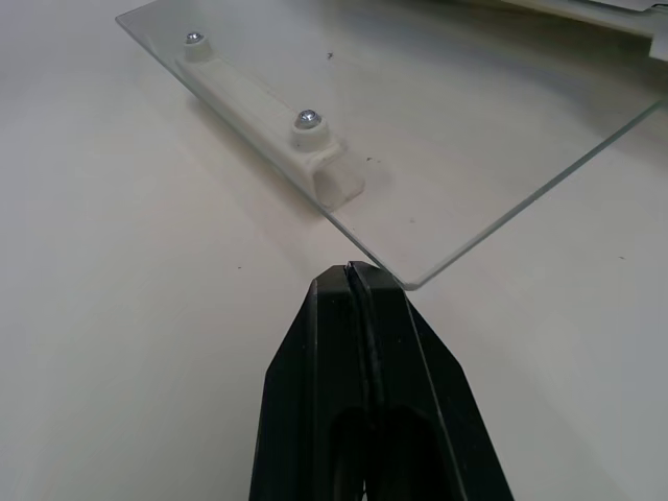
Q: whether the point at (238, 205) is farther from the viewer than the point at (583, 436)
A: yes
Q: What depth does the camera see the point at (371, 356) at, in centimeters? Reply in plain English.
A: Seen from the camera, the point at (371, 356) lies at a depth of 6.3 cm.
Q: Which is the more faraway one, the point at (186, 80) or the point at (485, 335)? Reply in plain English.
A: From the camera's viewpoint, the farther of the point at (186, 80) and the point at (485, 335) is the point at (186, 80).
